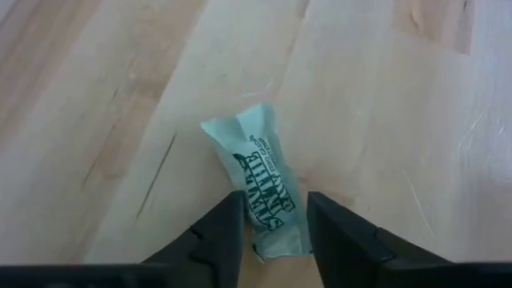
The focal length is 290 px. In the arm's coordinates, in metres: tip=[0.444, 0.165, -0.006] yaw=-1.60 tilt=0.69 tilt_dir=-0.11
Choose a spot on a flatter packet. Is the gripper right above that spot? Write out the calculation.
Flatter packet: pixel (243, 134)
Where the gripper would land: (282, 206)
Error right in the image: about -0.016 m
Error up in the image: about 0.024 m
Image right, in the arm's axes = (cos(yaw), sin(yaw)) = (cos(-1.60), sin(-1.60)) = (-0.029, -1.000)
Image up, in the arm's axes = (-sin(yaw), cos(yaw)) = (1.000, -0.029)
Move = error right * image right + error up * image up = -0.016 * (-0.029, -1.000) + 0.024 * (1.000, -0.029) = (0.024, 0.015) m
New position = tip + move = (0.444, 0.165) + (0.024, 0.015) = (0.468, 0.180) m
Distance to move = sqrt(0.024^2 + 0.015^2) = 0.028 m
Lined up (within 0.02 m)? 0.028 >= 0.02, so no
